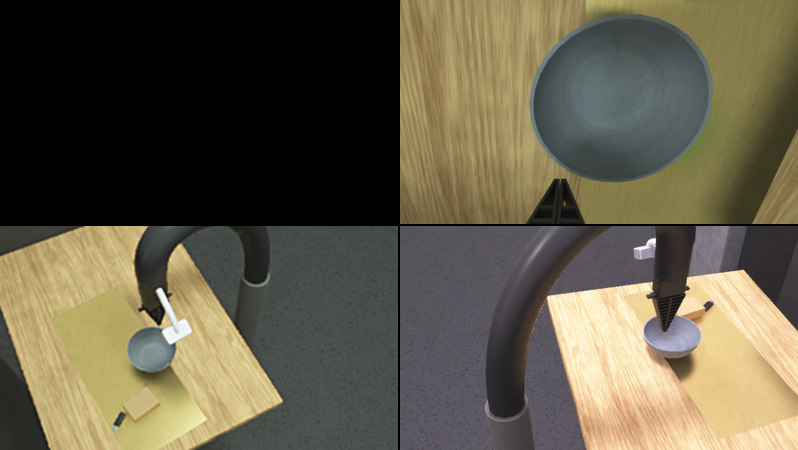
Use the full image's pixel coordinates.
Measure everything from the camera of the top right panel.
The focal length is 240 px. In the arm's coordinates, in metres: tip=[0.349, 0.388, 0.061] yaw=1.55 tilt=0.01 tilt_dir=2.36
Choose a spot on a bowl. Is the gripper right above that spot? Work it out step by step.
Bowl: pixel (621, 98)
Spot straight below the gripper: (565, 131)
Error right in the image ≈ 0.053 m
Error up in the image ≈ 0.026 m
Image right, in the arm's axes = (cos(yaw), sin(yaw)) = (cos(1.55), sin(1.55)) = (0.021, 1.000)
Image up, in the arm's axes = (-sin(yaw), cos(yaw)) = (-1.000, 0.021)
Move = error right * image right + error up * image up = 0.053 * (0.021, 1.000) + 0.026 * (-1.000, 0.021) = (-0.025, 0.054) m
New position = tip + move = (0.349, 0.388) + (-0.025, 0.054) = (0.324, 0.442) m
Distance to move = sqrt((-0.025)^2 + 0.054^2) = 0.060 m
Lined up (within 0.02 m)? 0.060 >= 0.02, so no
